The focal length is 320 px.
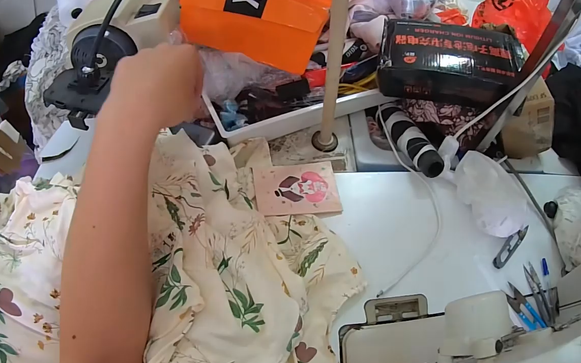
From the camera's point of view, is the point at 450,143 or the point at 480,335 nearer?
the point at 480,335

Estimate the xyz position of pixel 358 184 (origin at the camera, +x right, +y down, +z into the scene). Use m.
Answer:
(0.091, 0.004, 0.411)

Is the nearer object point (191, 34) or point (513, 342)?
point (513, 342)

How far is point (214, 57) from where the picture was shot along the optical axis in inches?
16.21

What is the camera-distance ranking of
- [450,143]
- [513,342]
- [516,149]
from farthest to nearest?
[516,149] → [450,143] → [513,342]

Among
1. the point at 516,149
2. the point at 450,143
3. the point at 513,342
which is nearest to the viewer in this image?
the point at 513,342

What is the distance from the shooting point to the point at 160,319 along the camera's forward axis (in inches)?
10.21

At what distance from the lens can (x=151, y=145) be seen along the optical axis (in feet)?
0.753

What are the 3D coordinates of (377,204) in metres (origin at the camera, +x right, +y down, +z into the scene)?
(0.114, 0.028, 0.398)

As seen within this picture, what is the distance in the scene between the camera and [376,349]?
0.304 meters

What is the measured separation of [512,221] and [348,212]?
9.13 inches

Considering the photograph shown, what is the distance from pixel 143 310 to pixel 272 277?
0.129 meters

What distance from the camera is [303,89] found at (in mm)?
463

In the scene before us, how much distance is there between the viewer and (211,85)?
420 millimetres

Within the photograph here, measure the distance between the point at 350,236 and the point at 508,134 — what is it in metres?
0.337

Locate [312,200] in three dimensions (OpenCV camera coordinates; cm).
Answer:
(2.7, 2.3, 39.2)

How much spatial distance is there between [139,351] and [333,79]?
13.79 inches

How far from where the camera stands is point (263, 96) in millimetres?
444

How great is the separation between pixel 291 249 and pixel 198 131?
194 millimetres

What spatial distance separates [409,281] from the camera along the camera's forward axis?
343 millimetres

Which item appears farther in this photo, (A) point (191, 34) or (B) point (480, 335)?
(A) point (191, 34)

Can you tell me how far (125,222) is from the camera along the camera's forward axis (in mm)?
217

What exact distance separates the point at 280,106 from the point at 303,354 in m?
0.334
